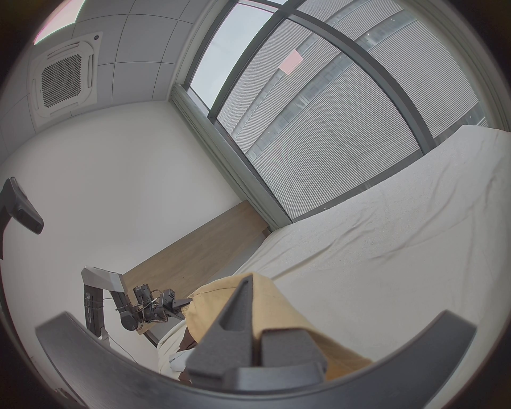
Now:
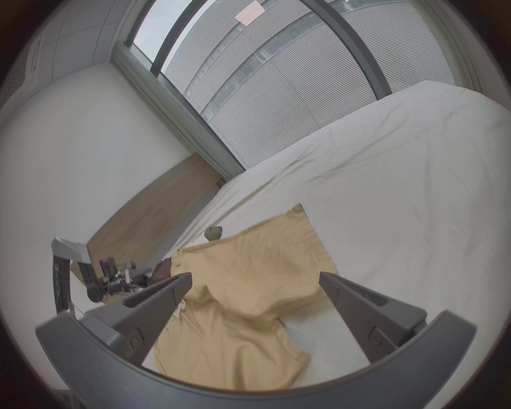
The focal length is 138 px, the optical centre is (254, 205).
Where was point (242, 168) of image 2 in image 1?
[288, 219]
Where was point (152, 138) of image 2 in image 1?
[206, 181]
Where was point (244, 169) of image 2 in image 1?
[291, 220]
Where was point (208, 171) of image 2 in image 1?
[256, 219]
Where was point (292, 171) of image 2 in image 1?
[351, 241]
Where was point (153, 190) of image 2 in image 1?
[204, 232]
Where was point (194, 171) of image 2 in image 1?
[243, 218]
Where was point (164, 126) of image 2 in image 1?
[218, 171]
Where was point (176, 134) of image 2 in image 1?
[228, 180]
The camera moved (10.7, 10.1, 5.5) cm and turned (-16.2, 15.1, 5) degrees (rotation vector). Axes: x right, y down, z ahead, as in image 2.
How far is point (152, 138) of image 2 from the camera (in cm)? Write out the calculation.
Same point in image 1: (206, 181)
Lens distortion: too large to triangulate
Estimated depth ≈ 109.6 cm
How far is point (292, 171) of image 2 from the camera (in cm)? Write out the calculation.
Same point in image 1: (351, 241)
Lens distortion: too large to triangulate
Estimated depth ≈ 53.3 cm
